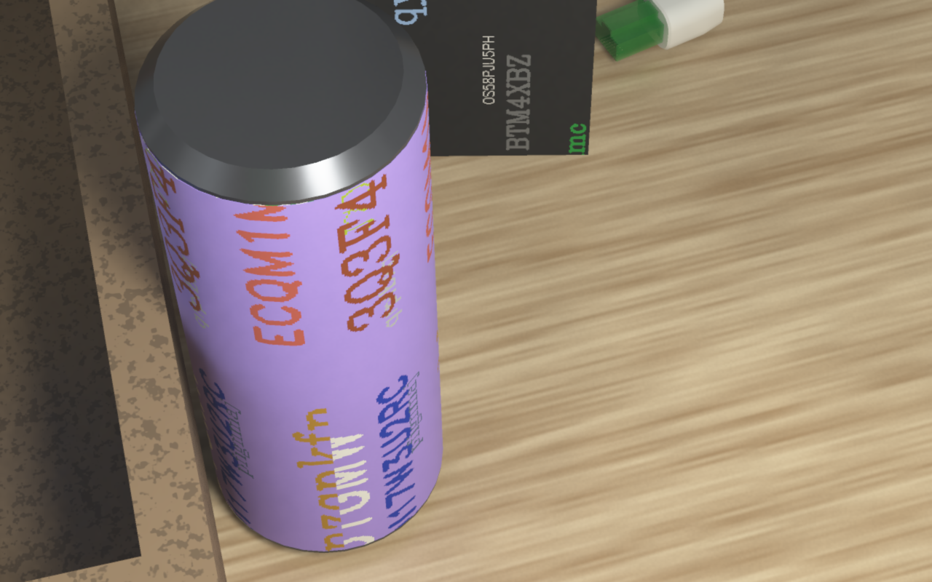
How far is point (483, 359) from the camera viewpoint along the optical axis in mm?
476

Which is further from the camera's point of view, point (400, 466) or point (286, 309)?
point (400, 466)

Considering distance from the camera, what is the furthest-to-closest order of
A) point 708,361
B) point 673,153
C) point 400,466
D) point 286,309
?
point 673,153, point 708,361, point 400,466, point 286,309

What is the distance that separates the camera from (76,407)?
46.6cm

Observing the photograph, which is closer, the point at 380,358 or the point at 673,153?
the point at 380,358

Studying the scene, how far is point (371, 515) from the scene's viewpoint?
0.432 meters

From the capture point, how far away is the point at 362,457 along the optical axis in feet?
1.351

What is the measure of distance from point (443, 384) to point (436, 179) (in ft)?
0.210

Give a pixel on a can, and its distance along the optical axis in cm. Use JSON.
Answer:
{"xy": [302, 259], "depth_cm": 35.3}

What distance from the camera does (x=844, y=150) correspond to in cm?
51.4

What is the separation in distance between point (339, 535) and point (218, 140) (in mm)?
124

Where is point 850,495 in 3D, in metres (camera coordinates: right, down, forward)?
(0.089, 0.047, 0.452)

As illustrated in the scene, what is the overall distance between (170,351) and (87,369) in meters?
0.091

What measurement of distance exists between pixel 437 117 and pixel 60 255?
0.102 meters

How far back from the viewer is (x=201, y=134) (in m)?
0.343

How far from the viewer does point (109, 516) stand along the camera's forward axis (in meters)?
0.448

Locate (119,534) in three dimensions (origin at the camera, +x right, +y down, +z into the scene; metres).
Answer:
(-0.079, 0.055, 0.446)

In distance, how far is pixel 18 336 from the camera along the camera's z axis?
47.9 cm
